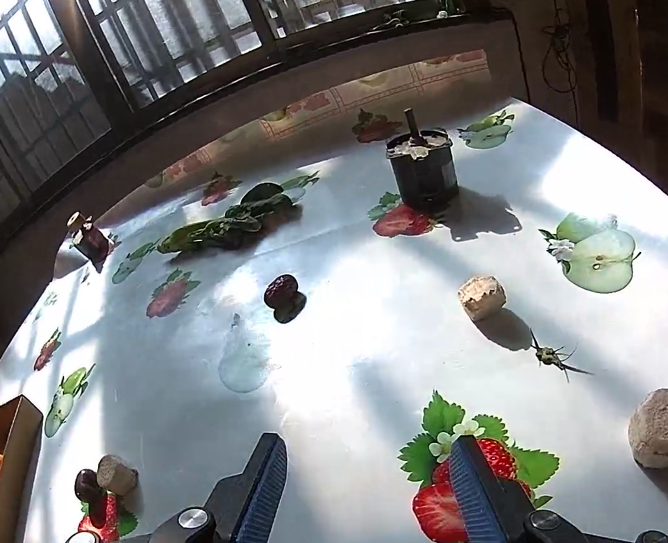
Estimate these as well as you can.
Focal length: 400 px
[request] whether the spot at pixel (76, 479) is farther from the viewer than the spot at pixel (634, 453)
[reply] Yes
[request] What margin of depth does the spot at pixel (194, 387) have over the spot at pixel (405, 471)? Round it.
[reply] 4 inches
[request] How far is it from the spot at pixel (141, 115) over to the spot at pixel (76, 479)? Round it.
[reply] 55 inches
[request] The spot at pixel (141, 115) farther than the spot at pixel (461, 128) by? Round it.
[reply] 32 inches
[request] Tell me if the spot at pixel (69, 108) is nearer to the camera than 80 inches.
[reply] Yes
